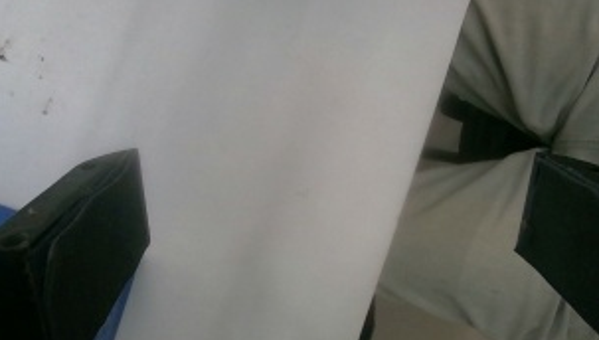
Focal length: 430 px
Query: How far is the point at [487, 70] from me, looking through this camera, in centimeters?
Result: Estimated at 43.8 cm.
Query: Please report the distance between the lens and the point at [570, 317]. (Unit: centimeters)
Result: It's about 39.9 cm away.
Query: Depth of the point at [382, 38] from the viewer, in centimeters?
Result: I'd say 26.2 cm.
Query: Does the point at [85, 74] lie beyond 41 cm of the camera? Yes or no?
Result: no
